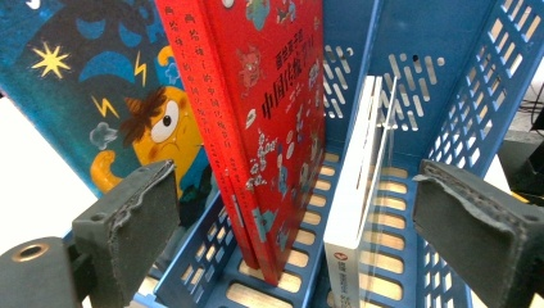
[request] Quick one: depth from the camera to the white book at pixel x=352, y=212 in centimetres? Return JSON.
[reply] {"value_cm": 14.1}
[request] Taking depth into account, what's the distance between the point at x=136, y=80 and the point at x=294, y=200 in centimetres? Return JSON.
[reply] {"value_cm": 15.6}
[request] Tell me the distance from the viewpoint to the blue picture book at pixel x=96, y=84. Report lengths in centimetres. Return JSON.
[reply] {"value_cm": 16.2}
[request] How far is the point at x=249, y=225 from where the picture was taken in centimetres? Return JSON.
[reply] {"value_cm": 18.3}
